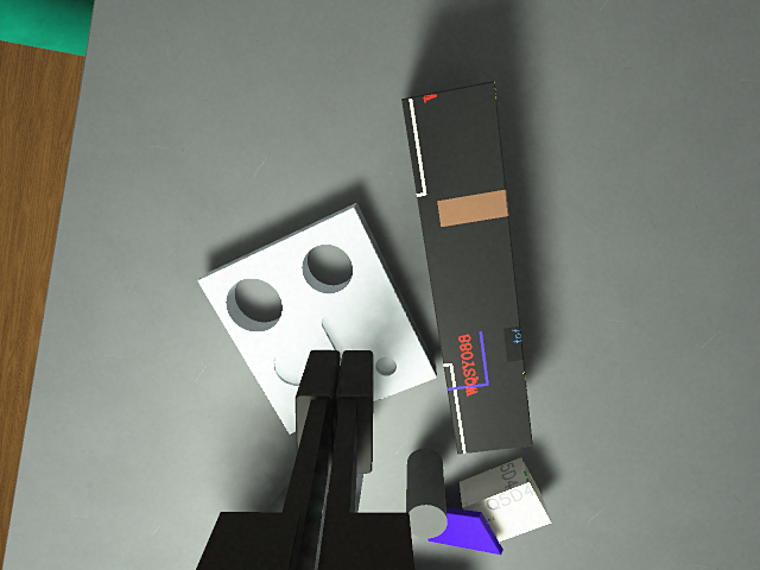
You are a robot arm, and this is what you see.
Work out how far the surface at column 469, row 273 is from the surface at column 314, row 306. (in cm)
12.3 cm.

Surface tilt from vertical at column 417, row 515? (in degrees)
89°.

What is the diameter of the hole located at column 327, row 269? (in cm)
3.7 cm.

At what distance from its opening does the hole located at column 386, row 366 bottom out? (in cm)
0.6 cm.

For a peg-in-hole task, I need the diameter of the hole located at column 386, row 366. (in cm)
1.6 cm.

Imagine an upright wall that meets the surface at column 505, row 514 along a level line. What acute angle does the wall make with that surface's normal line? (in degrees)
0°.

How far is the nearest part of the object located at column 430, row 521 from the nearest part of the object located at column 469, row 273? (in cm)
4.5 cm.

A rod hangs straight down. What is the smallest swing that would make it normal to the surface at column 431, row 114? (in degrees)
0°.

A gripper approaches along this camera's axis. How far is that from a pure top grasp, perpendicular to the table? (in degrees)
19°.

